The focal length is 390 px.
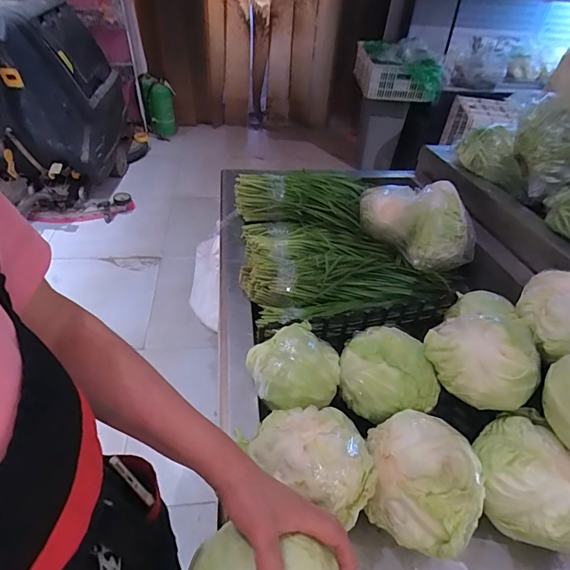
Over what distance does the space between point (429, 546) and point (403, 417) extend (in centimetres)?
14.0

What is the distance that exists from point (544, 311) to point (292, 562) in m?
0.45

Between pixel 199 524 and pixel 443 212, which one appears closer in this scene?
pixel 443 212

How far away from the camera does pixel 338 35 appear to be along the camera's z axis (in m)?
2.48

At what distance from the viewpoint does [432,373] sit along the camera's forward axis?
0.57 metres

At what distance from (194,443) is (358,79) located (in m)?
2.40

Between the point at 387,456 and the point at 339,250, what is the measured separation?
435 mm

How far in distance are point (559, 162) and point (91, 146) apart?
80.86 inches

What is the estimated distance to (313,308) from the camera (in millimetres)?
719

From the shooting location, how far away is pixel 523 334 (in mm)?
528

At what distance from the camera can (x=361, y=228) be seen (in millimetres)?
860

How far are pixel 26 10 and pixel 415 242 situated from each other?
1.92 m

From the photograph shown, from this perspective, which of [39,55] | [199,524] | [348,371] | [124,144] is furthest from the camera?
[124,144]

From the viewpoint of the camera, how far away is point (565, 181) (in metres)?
0.80

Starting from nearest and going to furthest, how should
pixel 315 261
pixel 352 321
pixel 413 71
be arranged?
pixel 352 321 < pixel 315 261 < pixel 413 71

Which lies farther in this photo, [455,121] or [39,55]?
[455,121]

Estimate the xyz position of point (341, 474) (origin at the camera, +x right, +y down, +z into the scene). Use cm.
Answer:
(6.2, 20.9, 43.4)

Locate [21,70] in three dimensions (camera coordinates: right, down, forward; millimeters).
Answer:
(-1080, -877, 1592)

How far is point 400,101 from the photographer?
2099mm

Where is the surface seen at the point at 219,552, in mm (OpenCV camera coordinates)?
(-59, 238, 349)

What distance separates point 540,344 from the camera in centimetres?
54.2

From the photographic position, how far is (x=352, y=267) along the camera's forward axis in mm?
755

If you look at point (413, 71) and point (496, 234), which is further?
point (413, 71)
